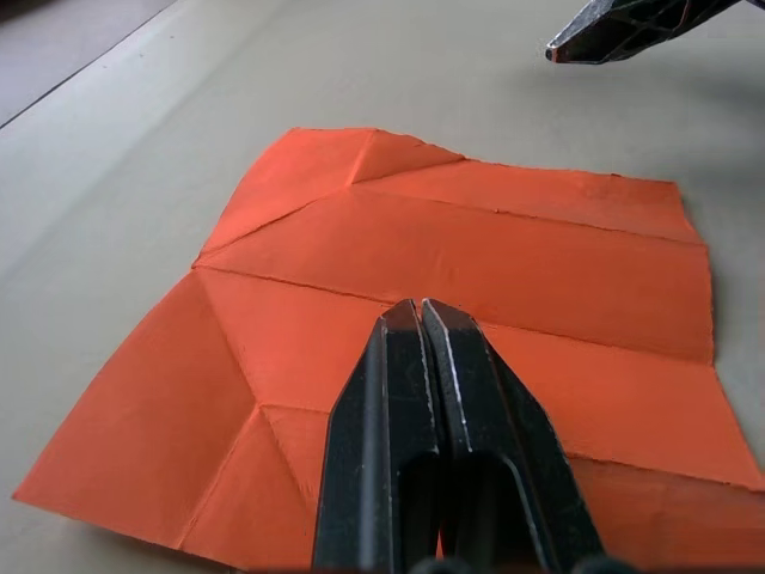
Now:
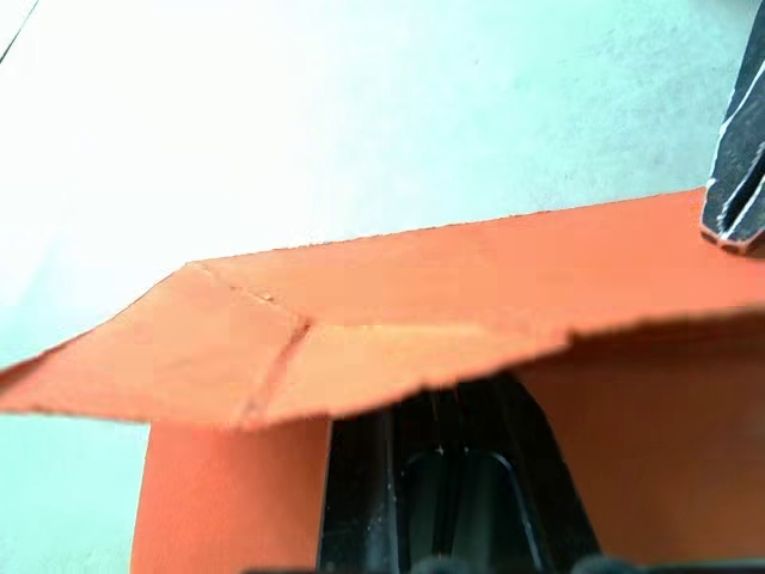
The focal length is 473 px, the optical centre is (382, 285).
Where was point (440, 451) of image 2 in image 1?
on the gripper
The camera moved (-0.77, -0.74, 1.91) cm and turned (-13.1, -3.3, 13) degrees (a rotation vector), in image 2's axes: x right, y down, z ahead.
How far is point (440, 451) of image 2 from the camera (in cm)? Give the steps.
Match in image 1: it moves with the camera, so can't triangulate
Depth ≈ 6.2 cm
